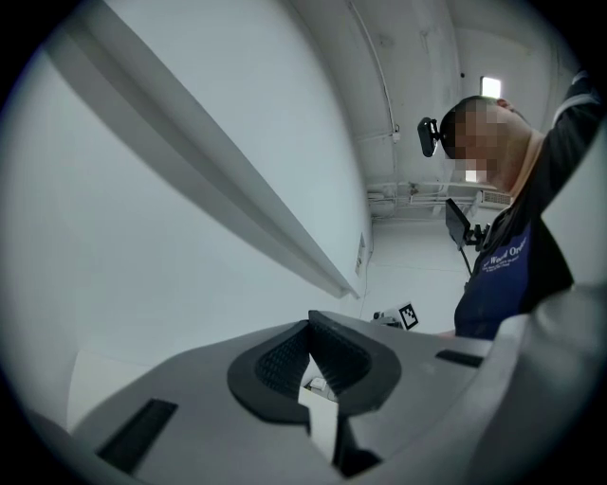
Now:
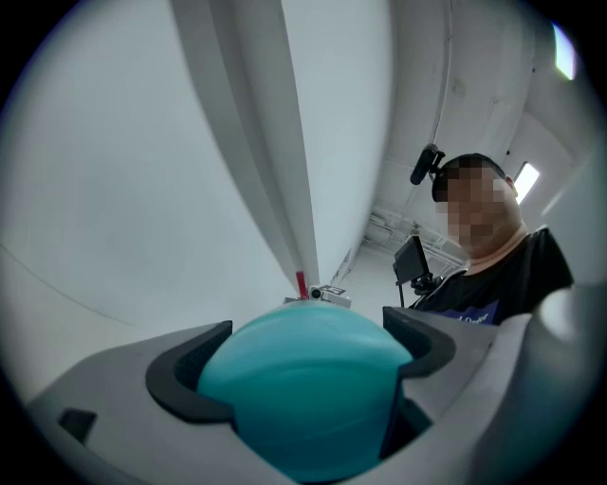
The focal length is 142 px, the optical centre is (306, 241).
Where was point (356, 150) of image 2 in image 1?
[319, 156]
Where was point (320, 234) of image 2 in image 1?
[321, 240]
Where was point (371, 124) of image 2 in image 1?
[323, 124]
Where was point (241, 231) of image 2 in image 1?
[258, 266]
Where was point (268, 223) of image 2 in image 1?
[276, 249]
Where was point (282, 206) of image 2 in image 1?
[281, 231]
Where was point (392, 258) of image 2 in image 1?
[406, 224]
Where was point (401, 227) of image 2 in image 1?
[400, 192]
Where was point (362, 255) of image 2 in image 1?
[377, 233]
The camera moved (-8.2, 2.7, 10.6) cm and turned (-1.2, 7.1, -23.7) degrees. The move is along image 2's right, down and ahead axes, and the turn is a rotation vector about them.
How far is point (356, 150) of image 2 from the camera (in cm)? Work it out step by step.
Match in image 1: (319, 156)
Lens distortion: too large to triangulate
Depth by eye ≈ 67.0 cm
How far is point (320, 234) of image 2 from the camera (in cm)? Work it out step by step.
Match in image 1: (321, 240)
Lens distortion: small
Without the rotation = (321, 240) rotated by (1.2, -7.1, 23.7) degrees = (304, 240)
Disparity in x = 304 - 320 = -16 px
Pixels from centre = 304 - 306 = -2 px
Depth = (focal length * move right - pixels from centre * move ahead) / disparity = (142 * (-8.2) - (-2) * 10.6) / (-16) = (-1164.4 - (-21.2)) / (-16) = -1143.2 / (-16) = 71.5 cm
